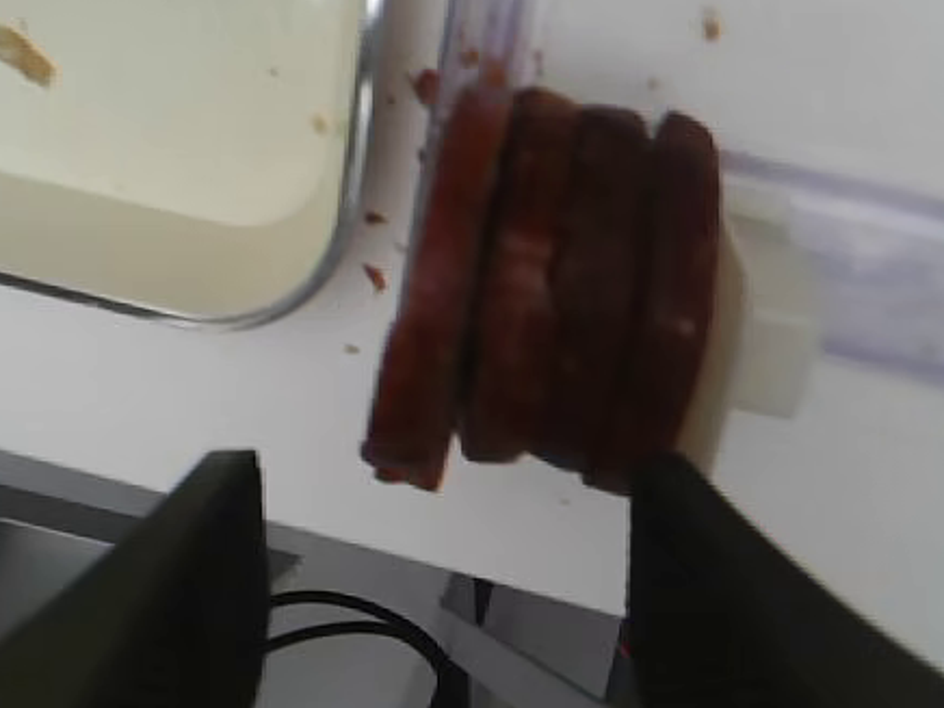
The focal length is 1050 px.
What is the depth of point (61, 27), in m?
0.199
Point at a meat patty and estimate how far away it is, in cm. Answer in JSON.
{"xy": [514, 315], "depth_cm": 14.6}
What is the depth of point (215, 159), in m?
0.205
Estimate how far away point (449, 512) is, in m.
0.233
